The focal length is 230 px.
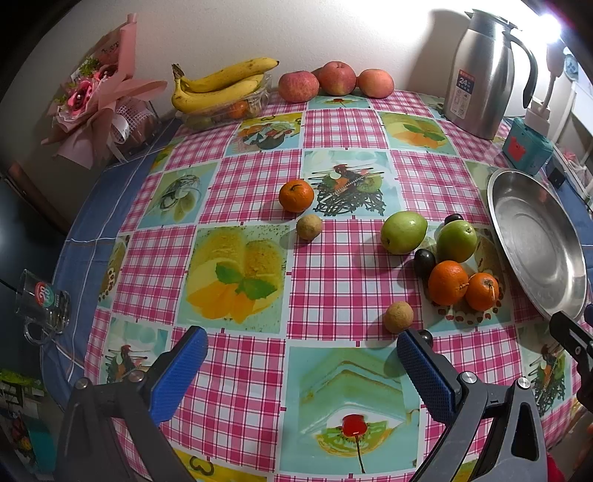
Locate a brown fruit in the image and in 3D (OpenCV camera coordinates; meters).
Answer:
[398, 316], at (0.077, 0.044, 0.164)

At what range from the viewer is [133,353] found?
0.640ft

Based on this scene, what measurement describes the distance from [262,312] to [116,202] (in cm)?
38.1

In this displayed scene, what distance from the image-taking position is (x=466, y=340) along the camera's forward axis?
16.4cm

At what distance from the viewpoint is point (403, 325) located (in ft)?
0.535

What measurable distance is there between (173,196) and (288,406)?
31.3 centimetres

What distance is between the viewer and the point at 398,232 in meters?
0.184

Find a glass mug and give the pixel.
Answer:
(43, 304)

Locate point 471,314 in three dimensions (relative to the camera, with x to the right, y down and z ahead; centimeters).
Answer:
(16.8, 5.3, 17.3)

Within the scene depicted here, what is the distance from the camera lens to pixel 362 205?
0.241 meters

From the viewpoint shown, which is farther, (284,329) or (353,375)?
(284,329)

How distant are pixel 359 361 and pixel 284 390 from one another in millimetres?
67

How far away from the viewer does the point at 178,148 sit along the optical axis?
0.351 m

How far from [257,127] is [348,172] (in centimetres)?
18.9

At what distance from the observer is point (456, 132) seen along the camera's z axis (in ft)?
0.949

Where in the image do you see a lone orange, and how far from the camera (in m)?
(296, 195), 0.224 m

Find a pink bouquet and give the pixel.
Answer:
(94,100)

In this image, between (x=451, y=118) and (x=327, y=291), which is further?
(x=451, y=118)

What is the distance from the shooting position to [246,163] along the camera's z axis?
0.299 m

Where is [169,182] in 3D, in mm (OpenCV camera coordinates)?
(-213, -128, 311)
